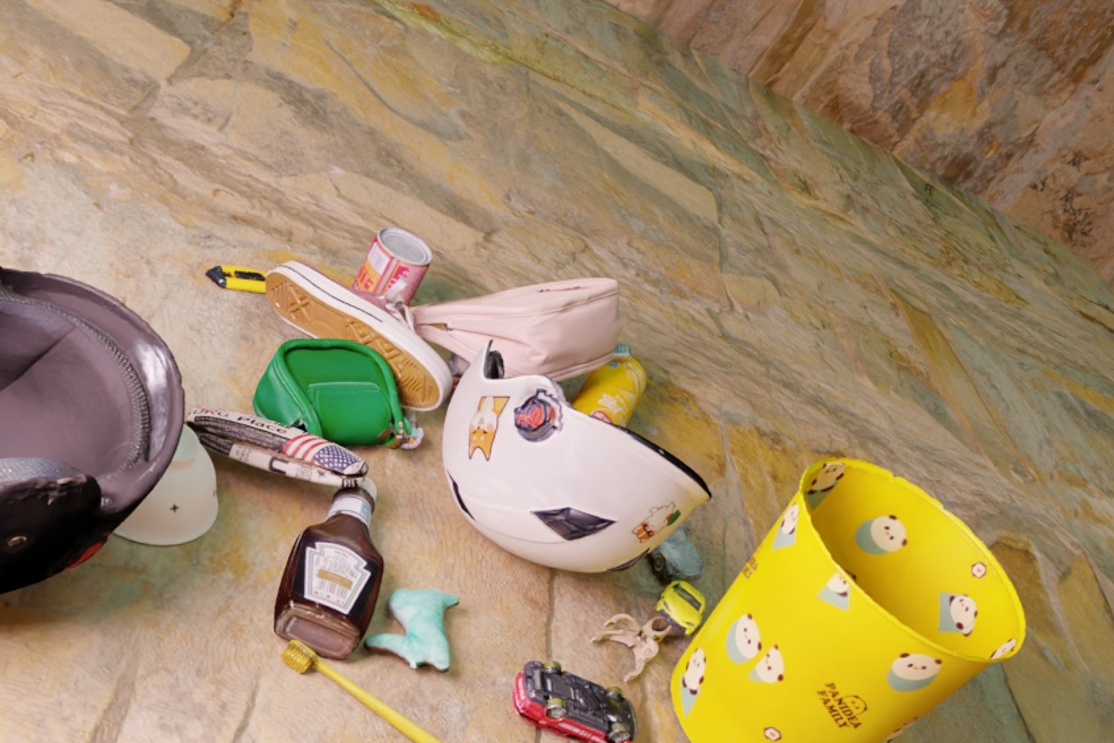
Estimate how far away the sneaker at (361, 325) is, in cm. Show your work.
Edges: (273, 267), (450, 394)
True size parallel to the image plane ≈ 22.5 cm
Apparent size = sqrt((450 - 273)^2 + (394 - 267)^2) = 218 px
Focal length ≈ 1210 px
Distance from the camera = focal length * true size / apparent size = 1210 * 22.5 / 218 = 124.9 cm
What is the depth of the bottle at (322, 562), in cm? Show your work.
Edges: (365, 488), (309, 648)
True size parallel to the image plane ≈ 14.4 cm
Apparent size = sqrt((365 - 309)^2 + (648 - 488)^2) = 170 px
Distance from the camera = focal length * true size / apparent size = 1210 * 14.4 / 170 = 102.5 cm
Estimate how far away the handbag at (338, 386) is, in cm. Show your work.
Edges: (261, 377), (423, 435)
True size parallel to the image plane ≈ 16.5 cm
Apparent size = sqrt((423 - 261)^2 + (435 - 377)^2) = 172 px
Distance from the camera = focal length * true size / apparent size = 1210 * 16.5 / 172 = 116.1 cm
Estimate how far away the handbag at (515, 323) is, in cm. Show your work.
Edges: (414, 330), (618, 300)
True size parallel to the image plane ≈ 22.8 cm
Apparent size = sqrt((618 - 414)^2 + (330 - 300)^2) = 206 px
Distance from the camera = focal length * true size / apparent size = 1210 * 22.8 / 206 = 133.9 cm
